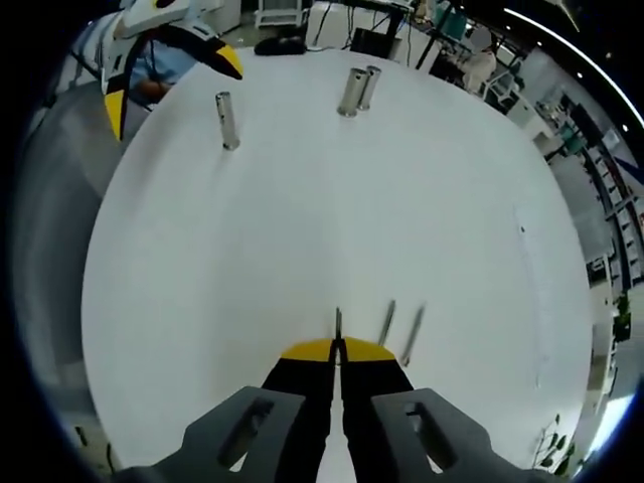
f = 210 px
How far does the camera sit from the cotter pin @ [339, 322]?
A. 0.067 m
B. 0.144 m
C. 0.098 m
B
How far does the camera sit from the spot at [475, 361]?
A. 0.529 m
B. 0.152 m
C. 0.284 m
B
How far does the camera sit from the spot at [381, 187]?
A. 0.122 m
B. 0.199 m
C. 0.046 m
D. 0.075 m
B
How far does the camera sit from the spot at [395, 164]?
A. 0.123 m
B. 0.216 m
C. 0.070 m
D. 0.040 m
B
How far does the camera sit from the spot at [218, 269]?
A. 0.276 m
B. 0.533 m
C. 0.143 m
C
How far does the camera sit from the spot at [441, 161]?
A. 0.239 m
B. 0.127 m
A
